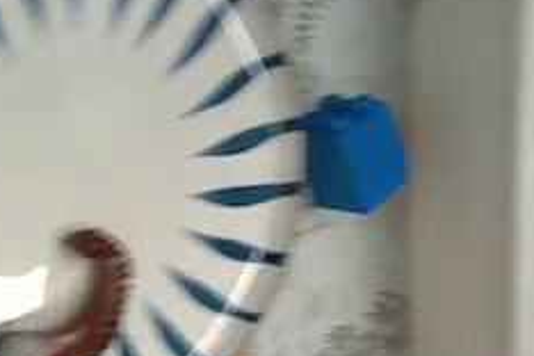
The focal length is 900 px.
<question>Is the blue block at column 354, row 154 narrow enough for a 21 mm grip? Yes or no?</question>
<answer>No.</answer>
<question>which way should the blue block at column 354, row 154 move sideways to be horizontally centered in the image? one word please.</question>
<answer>left</answer>
